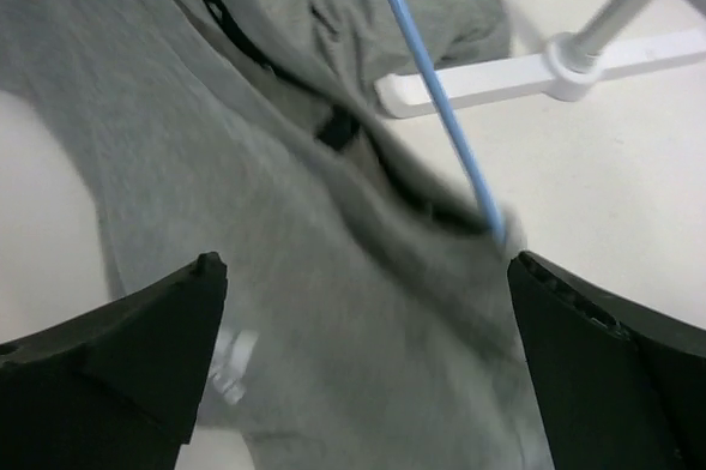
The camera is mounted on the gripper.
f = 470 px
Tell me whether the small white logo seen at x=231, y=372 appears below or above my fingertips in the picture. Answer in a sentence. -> In the picture, the small white logo seen at x=231, y=372 is below the fingertips.
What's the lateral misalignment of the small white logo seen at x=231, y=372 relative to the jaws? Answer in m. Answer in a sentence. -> I need to move sideways to line up with the small white logo seen at x=231, y=372, and the move is 0.080 m to the left.
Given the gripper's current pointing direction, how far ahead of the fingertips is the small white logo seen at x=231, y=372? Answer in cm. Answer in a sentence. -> The forward distance from the fingertips along the gripper's pointing direction to the small white logo seen at x=231, y=372 is 2.2 cm.
